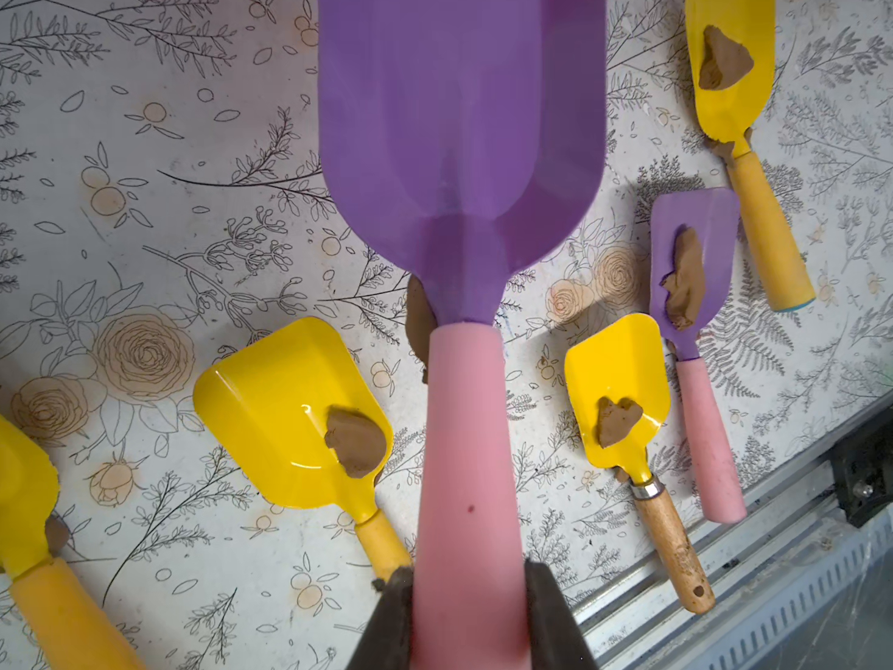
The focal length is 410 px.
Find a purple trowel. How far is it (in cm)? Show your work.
Pixel: (703, 212)
Opposite edges: (693, 190), (700, 498)
Size in the image = √((700 − 693)² + (498 − 190)²) = 308 px
True size ≈ 18.8 cm
Distance = focal length × true size / size in the image = 410 × 18.8 / 308 = 25.0 cm
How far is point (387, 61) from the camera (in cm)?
9.7
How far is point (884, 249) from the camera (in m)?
0.349
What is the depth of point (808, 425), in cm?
33.5
